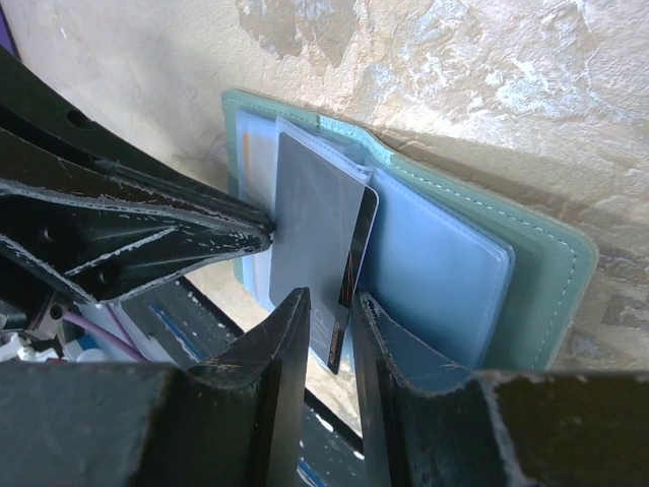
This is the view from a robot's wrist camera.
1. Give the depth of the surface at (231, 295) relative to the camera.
Approx. 25.5 centimetres
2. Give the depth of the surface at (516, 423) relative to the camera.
Approx. 3.0 centimetres
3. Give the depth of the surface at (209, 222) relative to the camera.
Approx. 15.3 centimetres
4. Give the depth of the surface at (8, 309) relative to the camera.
Approx. 15.4 centimetres
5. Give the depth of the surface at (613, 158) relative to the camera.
Approx. 8.8 centimetres
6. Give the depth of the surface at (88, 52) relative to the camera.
Approx. 27.3 centimetres
